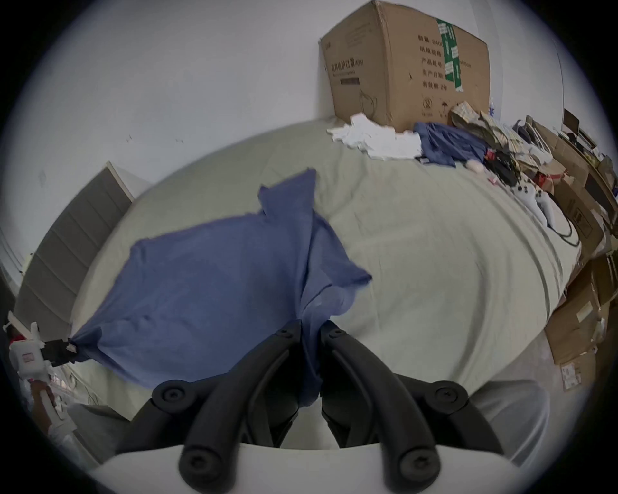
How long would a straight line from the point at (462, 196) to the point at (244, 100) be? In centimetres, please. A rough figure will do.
107
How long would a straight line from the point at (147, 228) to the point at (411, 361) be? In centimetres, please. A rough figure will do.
75
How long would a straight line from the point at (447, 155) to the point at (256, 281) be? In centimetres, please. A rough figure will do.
58
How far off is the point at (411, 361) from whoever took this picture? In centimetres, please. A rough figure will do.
15
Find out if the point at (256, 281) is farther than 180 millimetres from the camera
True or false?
true
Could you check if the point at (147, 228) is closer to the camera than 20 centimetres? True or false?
false
